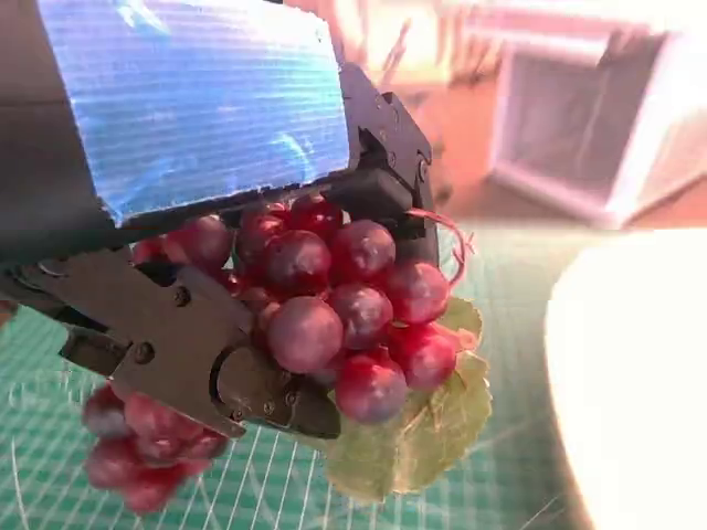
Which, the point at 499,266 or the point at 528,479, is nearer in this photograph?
the point at 528,479

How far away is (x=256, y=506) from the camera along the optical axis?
0.177 metres

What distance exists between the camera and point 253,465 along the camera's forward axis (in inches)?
7.53

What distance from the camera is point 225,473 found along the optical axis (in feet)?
0.618

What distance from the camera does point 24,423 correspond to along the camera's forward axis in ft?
0.702

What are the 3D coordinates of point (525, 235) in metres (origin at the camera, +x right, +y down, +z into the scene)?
(0.133, -0.025, 0.333)

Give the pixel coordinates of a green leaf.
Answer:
(426,415)

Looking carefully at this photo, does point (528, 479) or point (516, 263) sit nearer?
point (528, 479)

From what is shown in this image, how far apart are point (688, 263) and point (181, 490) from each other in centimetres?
28.3

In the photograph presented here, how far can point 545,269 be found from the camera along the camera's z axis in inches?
11.76

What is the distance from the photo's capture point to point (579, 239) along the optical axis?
0.326 metres

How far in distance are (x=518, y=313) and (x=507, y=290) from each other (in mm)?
21

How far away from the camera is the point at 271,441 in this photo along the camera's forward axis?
0.200 metres

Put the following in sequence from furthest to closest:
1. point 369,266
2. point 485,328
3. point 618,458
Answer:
point 485,328 → point 618,458 → point 369,266

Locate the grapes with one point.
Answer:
(331, 304)

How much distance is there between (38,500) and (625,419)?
0.261m

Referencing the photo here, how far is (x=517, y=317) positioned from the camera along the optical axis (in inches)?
10.32

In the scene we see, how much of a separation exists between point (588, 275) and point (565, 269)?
0.303ft

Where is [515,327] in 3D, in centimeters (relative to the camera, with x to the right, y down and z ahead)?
(9.6, 3.5, 25.5)
